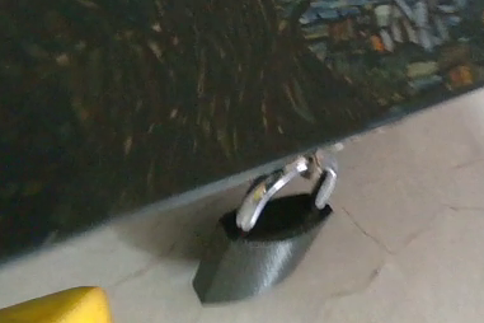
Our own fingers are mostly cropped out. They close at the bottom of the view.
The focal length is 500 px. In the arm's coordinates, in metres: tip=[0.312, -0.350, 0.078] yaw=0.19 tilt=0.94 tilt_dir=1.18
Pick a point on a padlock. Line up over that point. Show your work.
Padlock: at (261, 242)
Where the gripper would land: (197, 304)
Gap right in the picture ≈ 0.005 m
Gap up in the picture ≈ 0.014 m
Picture right, in the arm's axes = (cos(yaw), sin(yaw)) = (cos(0.19), sin(0.19)) = (0.982, 0.189)
Picture up, in the arm's axes = (-sin(yaw), cos(yaw)) = (-0.189, 0.982)
Move = gap right × picture right + gap up × picture up = 0.005 × (0.982, 0.189) + 0.014 × (-0.189, 0.982) = (0.002, 0.015) m
Target = tip + move = (0.312, -0.350) + (0.002, 0.015) = (0.314, -0.335) m
Distance to move = √(0.002² + 0.015²) = 0.015 m
Lined up before the move (within 0.02 m)? 0.015 < 0.02, so yes
